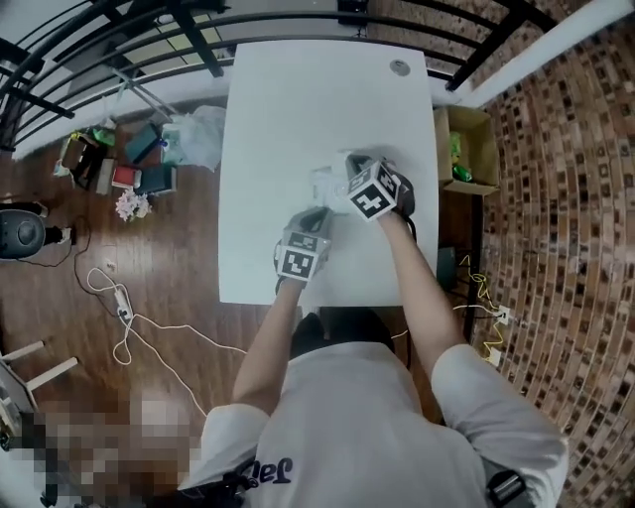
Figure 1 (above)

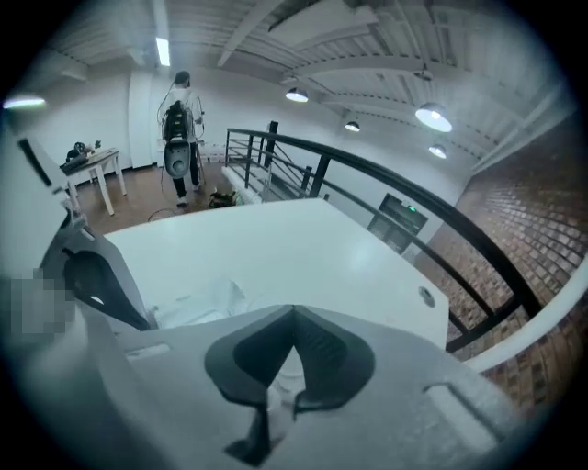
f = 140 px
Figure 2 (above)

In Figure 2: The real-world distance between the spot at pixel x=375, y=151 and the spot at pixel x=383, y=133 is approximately 0.81 m.
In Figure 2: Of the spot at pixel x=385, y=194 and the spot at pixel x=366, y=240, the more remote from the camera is the spot at pixel x=385, y=194.
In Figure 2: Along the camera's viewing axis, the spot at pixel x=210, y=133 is 3.03 m out.
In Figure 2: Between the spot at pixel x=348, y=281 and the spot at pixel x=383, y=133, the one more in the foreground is the spot at pixel x=348, y=281.
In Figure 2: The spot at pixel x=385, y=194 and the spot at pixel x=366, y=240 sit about 6.01 m from each other.
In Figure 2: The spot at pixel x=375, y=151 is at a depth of 4.63 m.
